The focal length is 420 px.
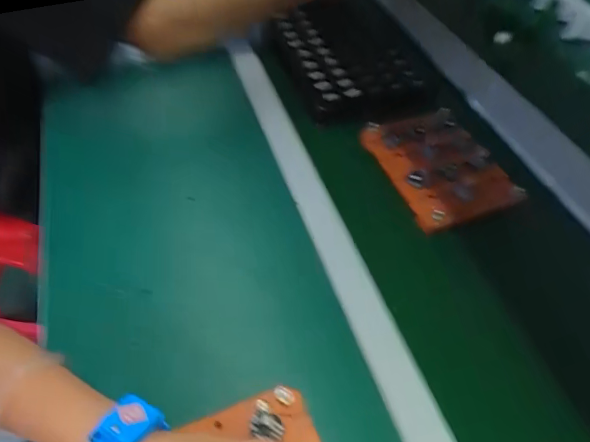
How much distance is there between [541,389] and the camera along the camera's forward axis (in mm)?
606

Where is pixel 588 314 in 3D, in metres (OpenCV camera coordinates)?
(0.394, 0.126, 0.569)

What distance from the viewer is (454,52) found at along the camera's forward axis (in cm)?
116.3

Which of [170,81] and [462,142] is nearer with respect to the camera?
[462,142]

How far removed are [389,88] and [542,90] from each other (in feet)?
1.569

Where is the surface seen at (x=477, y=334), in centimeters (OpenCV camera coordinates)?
(25.6, 16.0, 59.5)

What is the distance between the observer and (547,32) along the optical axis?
0.902 metres

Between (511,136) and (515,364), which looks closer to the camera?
(515,364)

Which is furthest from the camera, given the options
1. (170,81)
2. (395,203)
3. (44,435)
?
(170,81)

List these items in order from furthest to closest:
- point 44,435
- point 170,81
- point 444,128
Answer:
point 170,81
point 444,128
point 44,435

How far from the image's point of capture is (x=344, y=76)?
668mm

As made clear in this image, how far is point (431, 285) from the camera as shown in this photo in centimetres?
57.4

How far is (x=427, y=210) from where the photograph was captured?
520 mm

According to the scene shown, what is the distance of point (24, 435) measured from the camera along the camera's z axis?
11.54 inches

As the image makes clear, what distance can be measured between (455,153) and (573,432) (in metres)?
0.433

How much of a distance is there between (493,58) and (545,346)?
0.878 m

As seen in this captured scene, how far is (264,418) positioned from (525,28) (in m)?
1.117

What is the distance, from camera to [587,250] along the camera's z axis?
55.2cm

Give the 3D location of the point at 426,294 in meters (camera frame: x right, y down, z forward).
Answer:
(0.181, 0.102, 0.583)

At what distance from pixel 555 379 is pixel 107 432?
598 mm

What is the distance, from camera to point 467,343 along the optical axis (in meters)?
0.602

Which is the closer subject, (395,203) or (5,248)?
(395,203)

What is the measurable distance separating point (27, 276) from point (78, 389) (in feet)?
2.048
